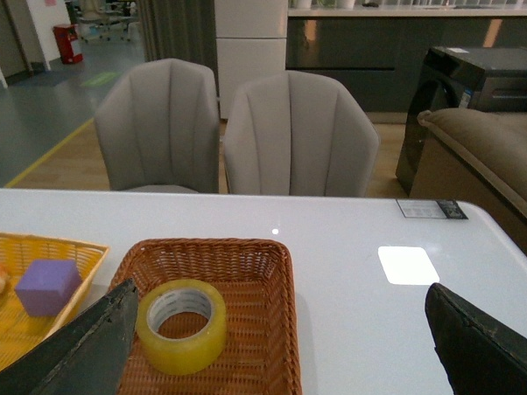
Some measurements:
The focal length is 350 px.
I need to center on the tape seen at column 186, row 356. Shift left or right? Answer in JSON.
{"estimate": "left"}
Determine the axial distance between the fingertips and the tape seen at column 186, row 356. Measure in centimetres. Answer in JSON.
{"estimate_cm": 19.2}
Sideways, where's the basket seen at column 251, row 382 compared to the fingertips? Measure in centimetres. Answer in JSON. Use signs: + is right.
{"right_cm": -1.1}
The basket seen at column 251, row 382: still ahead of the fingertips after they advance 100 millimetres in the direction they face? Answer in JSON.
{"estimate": true}
